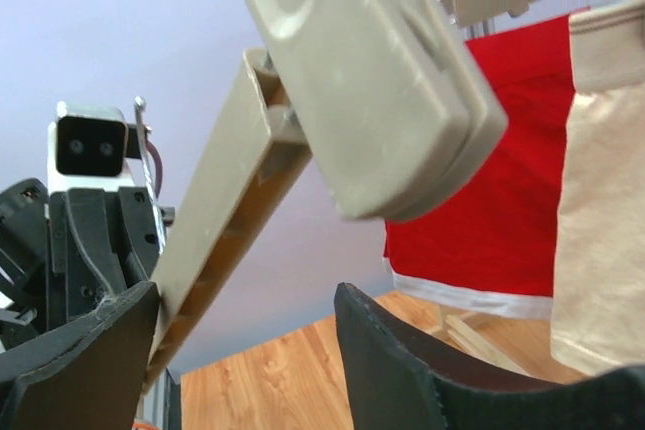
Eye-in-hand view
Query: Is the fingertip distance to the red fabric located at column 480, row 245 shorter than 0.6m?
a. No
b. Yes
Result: b. Yes
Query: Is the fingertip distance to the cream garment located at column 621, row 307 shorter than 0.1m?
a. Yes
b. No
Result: b. No
